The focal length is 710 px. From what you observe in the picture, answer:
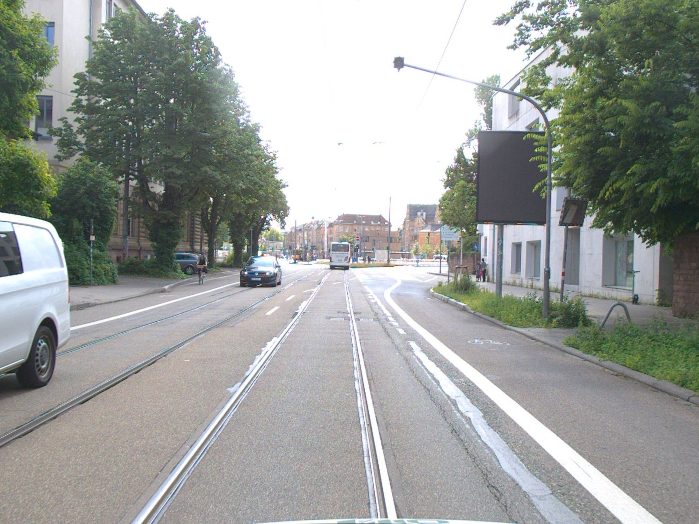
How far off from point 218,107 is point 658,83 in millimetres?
29888

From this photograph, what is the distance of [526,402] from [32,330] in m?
5.42

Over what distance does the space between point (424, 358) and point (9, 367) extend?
19.7 ft

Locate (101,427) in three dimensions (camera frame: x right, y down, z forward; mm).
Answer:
(-2204, 1400, 6291)

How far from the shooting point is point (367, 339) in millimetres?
13491

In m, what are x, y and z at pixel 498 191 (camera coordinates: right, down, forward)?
(5.21, -2.37, 24.67)

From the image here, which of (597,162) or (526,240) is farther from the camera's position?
(526,240)

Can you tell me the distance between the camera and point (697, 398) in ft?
27.7

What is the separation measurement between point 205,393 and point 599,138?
12.5m

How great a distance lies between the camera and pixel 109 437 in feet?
19.3

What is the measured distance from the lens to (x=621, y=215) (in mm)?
19350

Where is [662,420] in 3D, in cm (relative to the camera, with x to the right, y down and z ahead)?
(320, 154, 719)

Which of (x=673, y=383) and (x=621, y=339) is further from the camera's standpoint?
(x=621, y=339)

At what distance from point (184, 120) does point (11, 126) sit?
97.4 feet

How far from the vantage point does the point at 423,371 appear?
9858mm

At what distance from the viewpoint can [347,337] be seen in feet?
45.1

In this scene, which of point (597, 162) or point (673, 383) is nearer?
point (673, 383)

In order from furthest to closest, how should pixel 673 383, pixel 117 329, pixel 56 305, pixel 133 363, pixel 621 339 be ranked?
pixel 117 329, pixel 621 339, pixel 133 363, pixel 673 383, pixel 56 305

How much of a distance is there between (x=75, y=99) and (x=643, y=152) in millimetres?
38741

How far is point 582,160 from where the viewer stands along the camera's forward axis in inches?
690

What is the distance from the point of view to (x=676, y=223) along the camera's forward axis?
17.7 metres

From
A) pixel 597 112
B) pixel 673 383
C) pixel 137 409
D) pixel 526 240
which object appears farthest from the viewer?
pixel 526 240

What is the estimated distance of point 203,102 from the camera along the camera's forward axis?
4252cm
